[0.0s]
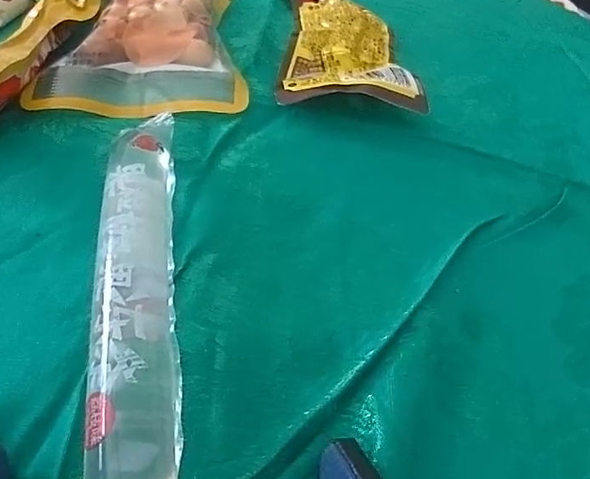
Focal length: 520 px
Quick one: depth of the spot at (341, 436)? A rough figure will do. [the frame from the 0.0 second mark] 123 mm
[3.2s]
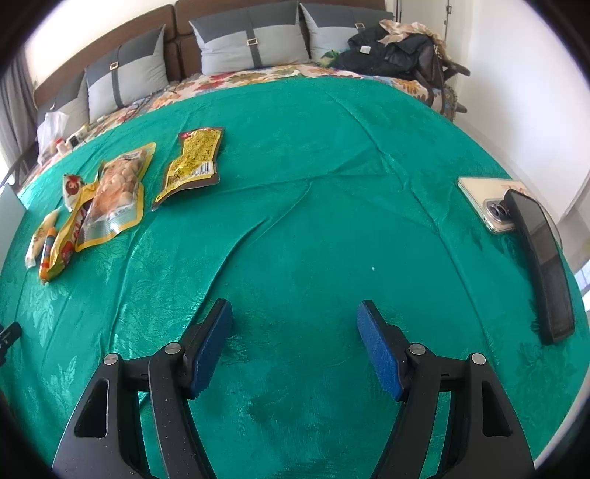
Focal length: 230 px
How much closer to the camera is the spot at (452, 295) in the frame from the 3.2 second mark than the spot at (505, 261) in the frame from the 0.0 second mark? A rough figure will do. 61 mm
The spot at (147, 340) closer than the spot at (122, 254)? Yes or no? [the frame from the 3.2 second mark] yes
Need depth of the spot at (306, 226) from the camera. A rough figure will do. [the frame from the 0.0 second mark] 170 mm
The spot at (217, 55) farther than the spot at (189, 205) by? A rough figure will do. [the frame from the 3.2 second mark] 605 mm
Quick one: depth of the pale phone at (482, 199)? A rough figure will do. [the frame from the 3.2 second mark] 158 mm
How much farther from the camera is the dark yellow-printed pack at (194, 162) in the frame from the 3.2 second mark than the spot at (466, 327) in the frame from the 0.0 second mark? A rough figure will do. 40 mm
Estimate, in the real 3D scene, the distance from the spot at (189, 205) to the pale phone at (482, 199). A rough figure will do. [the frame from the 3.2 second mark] 270 mm
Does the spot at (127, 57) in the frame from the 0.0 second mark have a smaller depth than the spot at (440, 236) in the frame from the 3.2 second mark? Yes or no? no
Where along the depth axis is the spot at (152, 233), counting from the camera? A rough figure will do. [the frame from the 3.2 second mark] 160 mm
